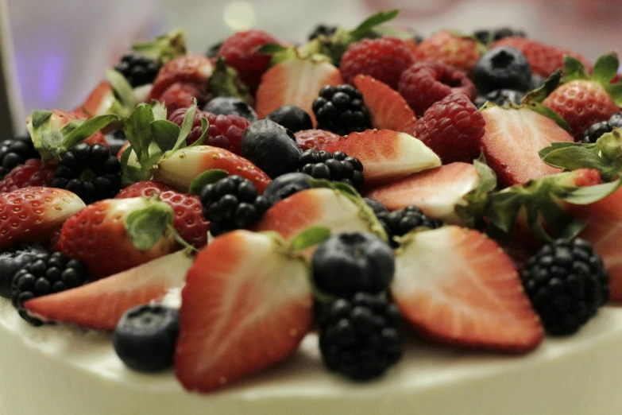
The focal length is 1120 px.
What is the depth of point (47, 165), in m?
0.307
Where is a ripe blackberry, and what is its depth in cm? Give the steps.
Pixel: (565, 285)
Edges: (562, 335), (569, 241)
Span in pixels = sqrt((569 - 562)^2 + (335 - 241)^2) = 94 px
Actual span ≈ 2.0 cm
Depth = focal length * actual span / span in pixels = 1120 * 2.0 / 94 = 23.8 cm
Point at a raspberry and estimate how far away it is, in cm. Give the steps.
Pixel: (216, 129)
Edges: (168, 117), (241, 136)
Span in pixels = sqrt((241 - 168)^2 + (136 - 117)^2) = 75 px
Actual span ≈ 2.0 cm
Depth = focal length * actual span / span in pixels = 1120 * 2.0 / 75 = 29.9 cm
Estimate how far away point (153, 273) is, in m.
0.249
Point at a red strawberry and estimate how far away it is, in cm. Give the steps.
Pixel: (113, 294)
Edges: (40, 318), (191, 264)
Span in pixels = sqrt((191 - 40)^2 + (318 - 264)^2) = 160 px
Actual span ≈ 3.5 cm
Depth = focal length * actual span / span in pixels = 1120 * 3.5 / 160 = 24.5 cm
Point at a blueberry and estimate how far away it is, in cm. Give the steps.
Pixel: (353, 265)
Edges: (311, 268), (394, 261)
Span in pixels = sqrt((394 - 311)^2 + (268 - 261)^2) = 83 px
Actual span ≈ 1.7 cm
Depth = focal length * actual span / span in pixels = 1120 * 1.7 / 83 = 22.9 cm
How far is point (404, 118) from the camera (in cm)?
31.2
